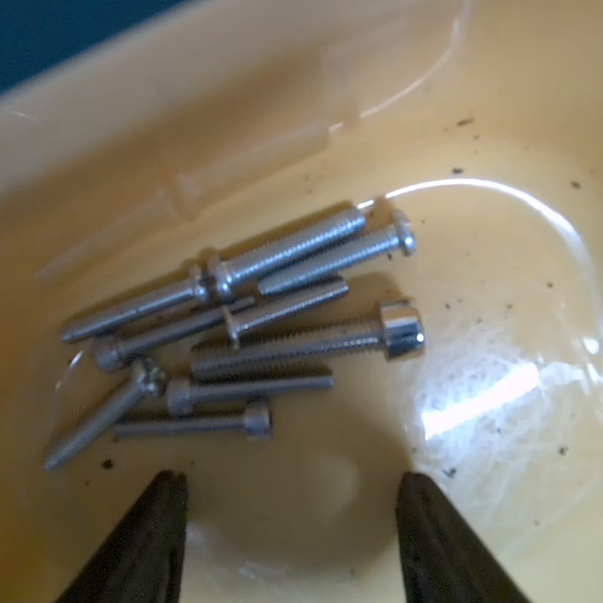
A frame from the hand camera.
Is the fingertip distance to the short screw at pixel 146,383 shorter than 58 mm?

yep

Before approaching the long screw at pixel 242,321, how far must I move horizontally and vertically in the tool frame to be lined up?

left by 1.1 cm, up by 3.9 cm

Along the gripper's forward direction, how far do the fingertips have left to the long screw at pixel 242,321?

approx. 1.0 cm

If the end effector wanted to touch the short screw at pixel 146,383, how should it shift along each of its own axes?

left by 3.1 cm, up by 2.7 cm, forward by 0.6 cm

